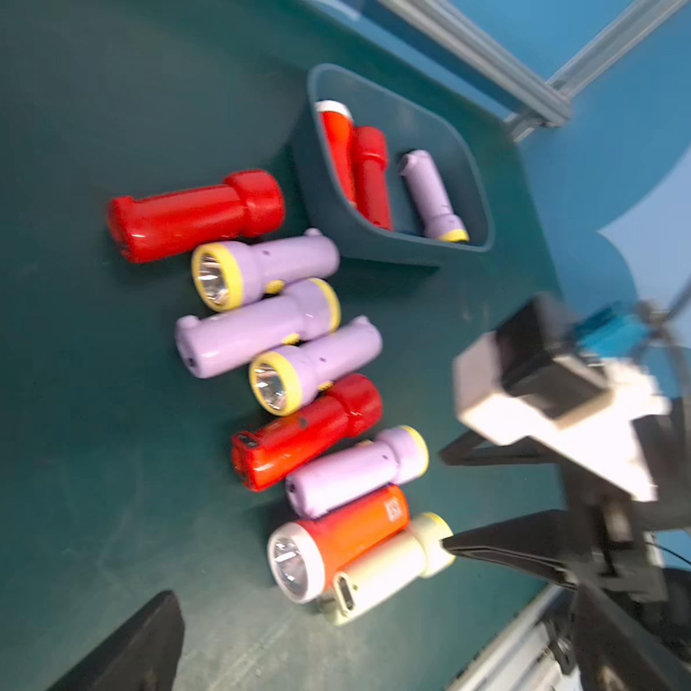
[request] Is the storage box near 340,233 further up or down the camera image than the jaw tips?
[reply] up
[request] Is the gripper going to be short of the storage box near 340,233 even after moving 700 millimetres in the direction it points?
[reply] no
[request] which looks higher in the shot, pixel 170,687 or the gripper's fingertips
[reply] the gripper's fingertips
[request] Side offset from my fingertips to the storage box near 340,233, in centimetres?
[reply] 3.4 left
